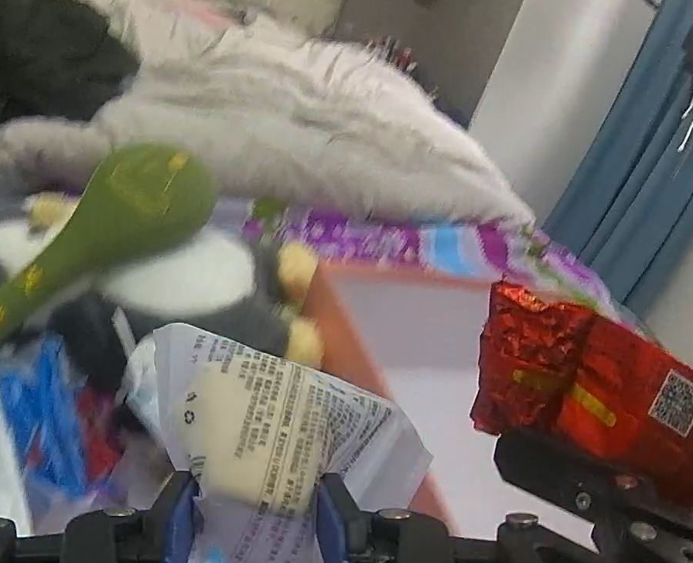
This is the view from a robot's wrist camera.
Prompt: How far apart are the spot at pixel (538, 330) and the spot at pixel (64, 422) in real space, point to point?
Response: 285 millimetres

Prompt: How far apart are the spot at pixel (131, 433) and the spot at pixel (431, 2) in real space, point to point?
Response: 2214 millimetres

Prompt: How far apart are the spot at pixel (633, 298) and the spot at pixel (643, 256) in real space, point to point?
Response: 195 millimetres

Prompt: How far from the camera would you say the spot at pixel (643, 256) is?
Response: 2224 millimetres

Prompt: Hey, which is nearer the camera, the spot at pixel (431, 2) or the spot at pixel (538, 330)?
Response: the spot at pixel (538, 330)

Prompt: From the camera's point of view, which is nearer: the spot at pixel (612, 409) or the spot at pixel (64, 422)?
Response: the spot at pixel (612, 409)

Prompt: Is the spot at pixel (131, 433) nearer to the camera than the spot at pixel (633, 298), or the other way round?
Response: the spot at pixel (131, 433)

